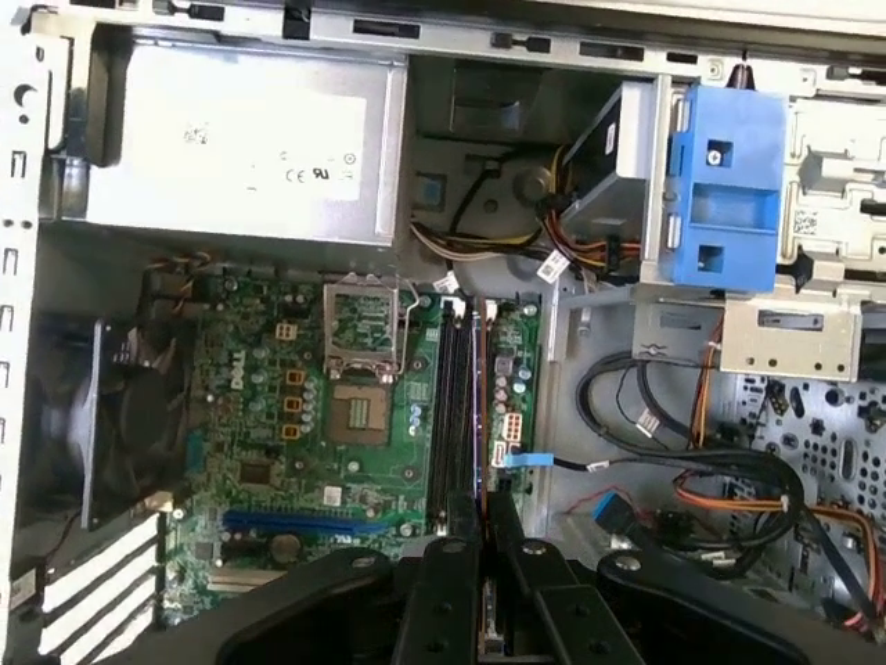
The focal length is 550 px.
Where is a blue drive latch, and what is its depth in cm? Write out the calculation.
Location: (727, 158)
Endpoints: (718, 287), (731, 89)
Apparent size = √((731 - 718)² + (287 - 89)²) = 198 px
Physical size ≈ 8.1 cm
Depth = focal length × physical size / apparent size = 550 × 8.1 / 198 = 22.5 cm
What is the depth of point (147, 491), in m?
0.279
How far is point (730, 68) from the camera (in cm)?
22.4
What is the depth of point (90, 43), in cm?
21.5
